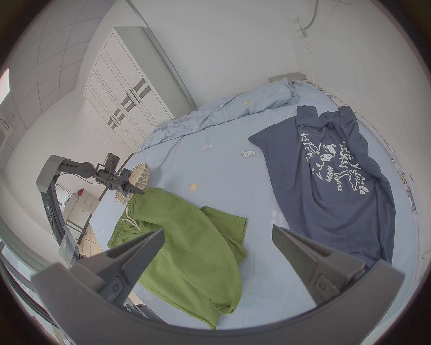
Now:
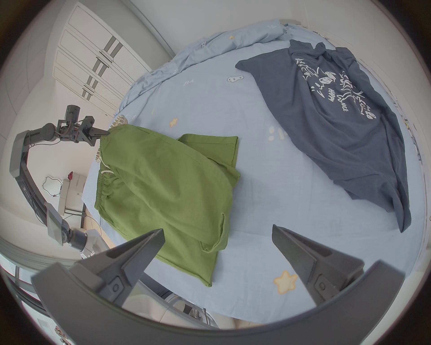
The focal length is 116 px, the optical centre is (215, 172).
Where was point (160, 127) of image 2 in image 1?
[180, 189]
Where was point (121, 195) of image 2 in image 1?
hidden
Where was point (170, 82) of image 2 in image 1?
[191, 140]
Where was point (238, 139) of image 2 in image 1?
[247, 220]
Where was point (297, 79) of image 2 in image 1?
[300, 160]
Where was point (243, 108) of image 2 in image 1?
[253, 188]
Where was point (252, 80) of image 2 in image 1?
[262, 157]
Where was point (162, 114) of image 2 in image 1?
[182, 175]
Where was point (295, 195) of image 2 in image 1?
[287, 268]
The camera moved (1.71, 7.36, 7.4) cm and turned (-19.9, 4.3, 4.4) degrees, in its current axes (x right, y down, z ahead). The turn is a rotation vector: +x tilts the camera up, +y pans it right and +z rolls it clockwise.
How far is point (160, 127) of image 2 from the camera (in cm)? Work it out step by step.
Same point in image 1: (180, 189)
Lens distortion: too large to triangulate
Estimated depth: about 35.7 cm
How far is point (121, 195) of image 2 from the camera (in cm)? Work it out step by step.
Same point in image 1: hidden, so can't triangulate
Estimated depth: about 30.6 cm
